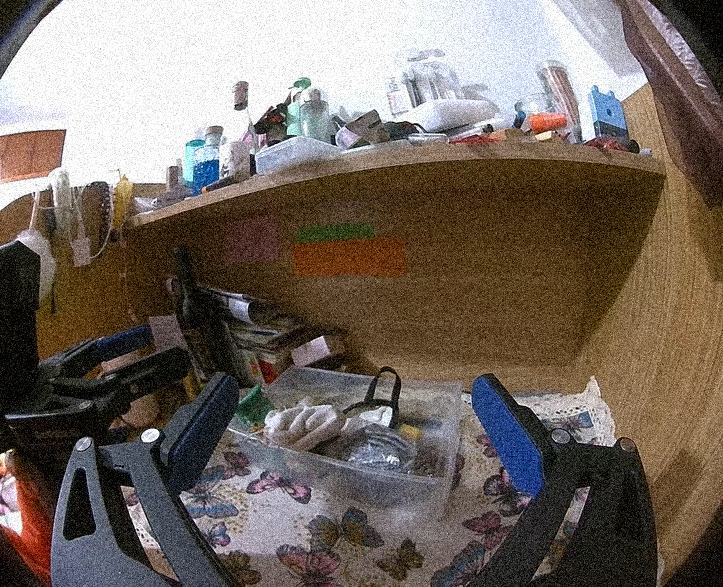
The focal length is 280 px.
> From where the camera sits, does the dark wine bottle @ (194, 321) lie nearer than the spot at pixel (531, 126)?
No
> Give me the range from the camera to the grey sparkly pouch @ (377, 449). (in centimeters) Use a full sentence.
Along the camera's viewing axis, the grey sparkly pouch @ (377, 449) is 25.5 centimeters out.
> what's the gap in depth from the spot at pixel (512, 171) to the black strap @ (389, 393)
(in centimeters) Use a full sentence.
The distance from the camera to the black strap @ (389, 393) exceeds that to the spot at pixel (512, 171) by 14.8 centimeters.
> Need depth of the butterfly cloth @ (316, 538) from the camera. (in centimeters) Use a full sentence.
Measured from the camera, the butterfly cloth @ (316, 538) is 20.1 centimeters away.
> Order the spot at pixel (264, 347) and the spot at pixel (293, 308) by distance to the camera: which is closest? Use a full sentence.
When the spot at pixel (264, 347) and the spot at pixel (293, 308) are compared by distance to the camera, the closer is the spot at pixel (264, 347).
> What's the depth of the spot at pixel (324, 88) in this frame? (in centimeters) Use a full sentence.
The spot at pixel (324, 88) lies at roughly 40.1 centimeters from the camera.
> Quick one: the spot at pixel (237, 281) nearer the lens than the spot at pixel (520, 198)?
No
